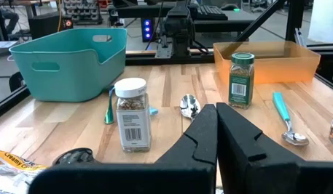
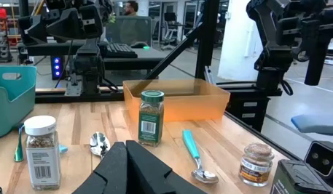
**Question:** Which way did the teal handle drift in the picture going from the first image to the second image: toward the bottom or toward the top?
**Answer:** Toward the bottom

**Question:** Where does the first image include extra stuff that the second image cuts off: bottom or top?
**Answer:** Bottom

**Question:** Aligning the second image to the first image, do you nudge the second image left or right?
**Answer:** Right

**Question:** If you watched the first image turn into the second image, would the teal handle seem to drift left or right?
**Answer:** Left

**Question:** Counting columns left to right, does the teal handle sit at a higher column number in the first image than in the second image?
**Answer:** Yes

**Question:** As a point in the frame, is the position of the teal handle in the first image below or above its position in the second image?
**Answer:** Above

